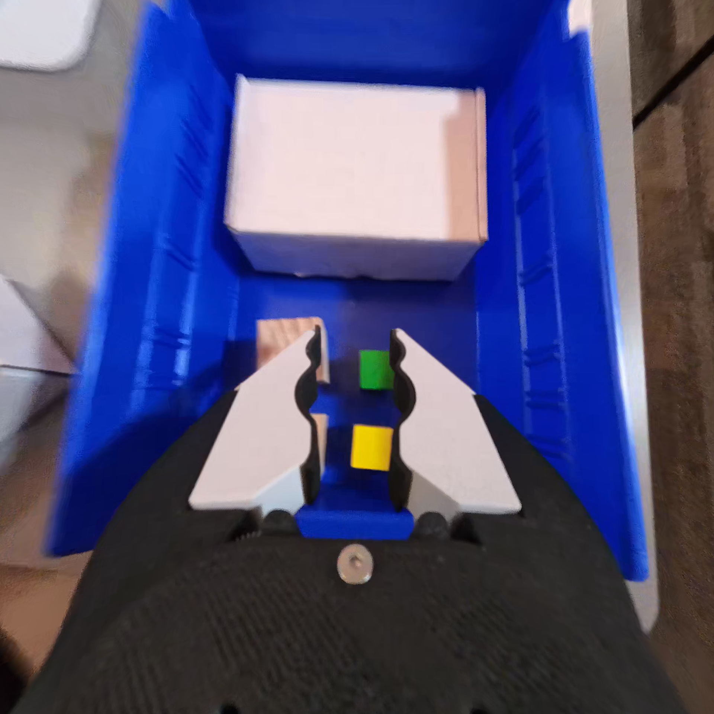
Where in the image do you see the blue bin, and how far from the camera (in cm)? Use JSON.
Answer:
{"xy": [541, 270], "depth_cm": 16.2}

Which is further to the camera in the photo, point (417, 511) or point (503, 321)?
point (503, 321)

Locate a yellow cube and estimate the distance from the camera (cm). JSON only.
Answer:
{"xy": [370, 448], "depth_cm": 18.5}

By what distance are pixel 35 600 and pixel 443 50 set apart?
47.9 centimetres

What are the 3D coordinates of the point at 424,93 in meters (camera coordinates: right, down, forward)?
(0.043, -0.168, 0.191)

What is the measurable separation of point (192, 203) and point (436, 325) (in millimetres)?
175

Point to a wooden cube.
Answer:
(285,340)

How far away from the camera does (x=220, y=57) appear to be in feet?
0.619

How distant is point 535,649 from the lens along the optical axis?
4.1cm

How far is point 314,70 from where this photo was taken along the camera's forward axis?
196mm

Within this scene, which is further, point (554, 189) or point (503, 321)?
point (503, 321)

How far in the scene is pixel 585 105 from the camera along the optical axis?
0.140 metres

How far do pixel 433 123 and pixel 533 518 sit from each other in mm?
220

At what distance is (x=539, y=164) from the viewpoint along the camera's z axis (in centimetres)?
16.8

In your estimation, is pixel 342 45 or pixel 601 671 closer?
pixel 601 671

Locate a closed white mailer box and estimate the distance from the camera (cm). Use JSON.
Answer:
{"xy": [355, 174], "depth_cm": 18.2}

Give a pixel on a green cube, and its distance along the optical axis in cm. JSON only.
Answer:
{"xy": [374, 369], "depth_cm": 19.3}

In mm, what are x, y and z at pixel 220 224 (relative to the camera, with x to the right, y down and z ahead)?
(-90, -88, 198)

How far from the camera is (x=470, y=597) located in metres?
0.046

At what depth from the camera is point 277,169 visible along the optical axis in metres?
0.181

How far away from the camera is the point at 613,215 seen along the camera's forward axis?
0.797 ft

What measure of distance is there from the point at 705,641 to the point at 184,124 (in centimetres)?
154.8
